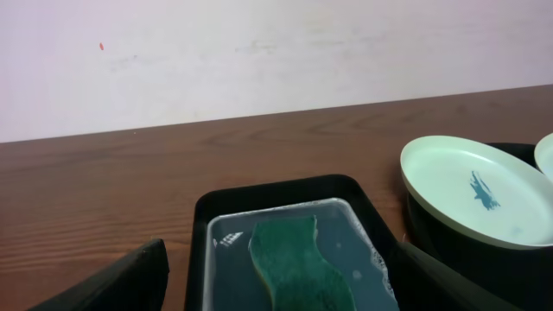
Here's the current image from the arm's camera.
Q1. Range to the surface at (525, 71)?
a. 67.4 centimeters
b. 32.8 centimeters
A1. a

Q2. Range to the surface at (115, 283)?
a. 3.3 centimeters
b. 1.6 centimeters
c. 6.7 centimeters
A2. c

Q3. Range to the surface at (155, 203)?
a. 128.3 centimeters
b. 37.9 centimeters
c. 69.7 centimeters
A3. b

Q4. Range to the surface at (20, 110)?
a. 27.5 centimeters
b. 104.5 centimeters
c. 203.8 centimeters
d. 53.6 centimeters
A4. d

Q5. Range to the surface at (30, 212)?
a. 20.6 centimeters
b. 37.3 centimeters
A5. b

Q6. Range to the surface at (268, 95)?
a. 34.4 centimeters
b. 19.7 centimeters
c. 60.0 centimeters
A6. c

